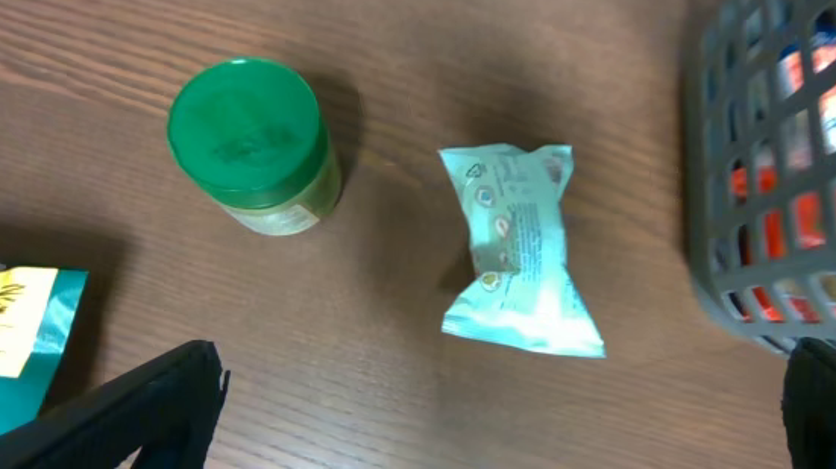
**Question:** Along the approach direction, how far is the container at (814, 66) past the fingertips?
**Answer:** 0.129 metres

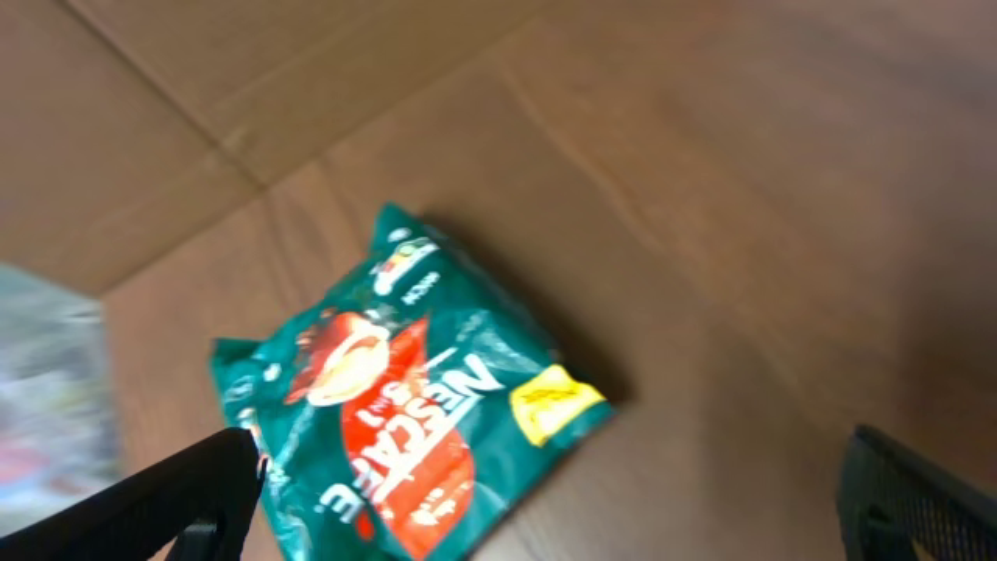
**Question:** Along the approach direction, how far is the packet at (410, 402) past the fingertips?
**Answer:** 0.166 metres

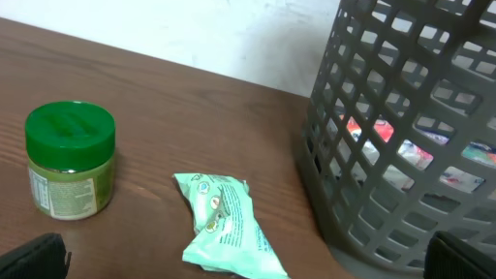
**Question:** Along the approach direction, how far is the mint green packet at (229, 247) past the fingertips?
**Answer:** 0.109 metres

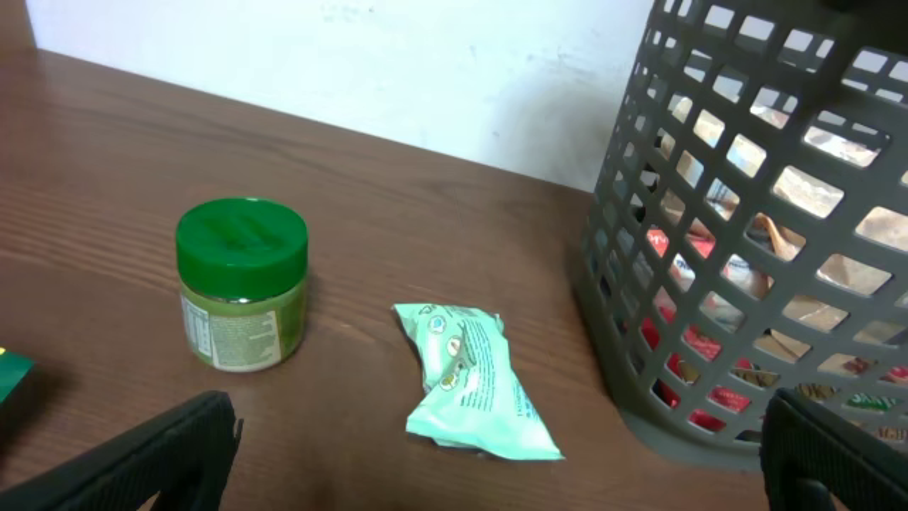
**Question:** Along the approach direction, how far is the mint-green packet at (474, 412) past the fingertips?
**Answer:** 0.109 metres

